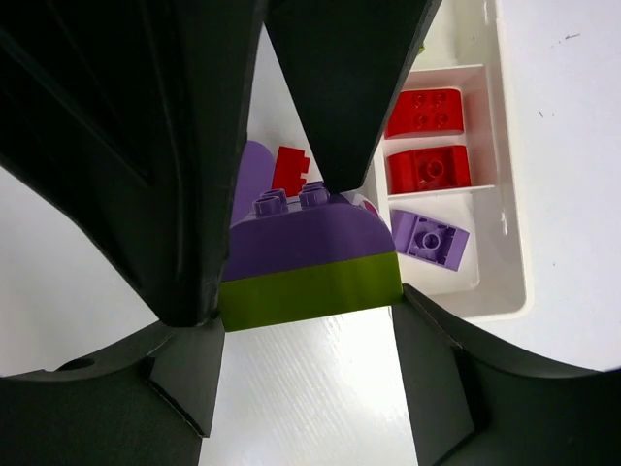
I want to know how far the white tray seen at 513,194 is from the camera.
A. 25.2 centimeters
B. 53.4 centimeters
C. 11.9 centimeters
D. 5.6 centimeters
A. 25.2 centimeters

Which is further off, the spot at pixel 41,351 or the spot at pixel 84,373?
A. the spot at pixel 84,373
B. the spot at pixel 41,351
B. the spot at pixel 41,351

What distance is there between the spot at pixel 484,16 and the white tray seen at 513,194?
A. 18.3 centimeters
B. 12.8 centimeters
B. 12.8 centimeters

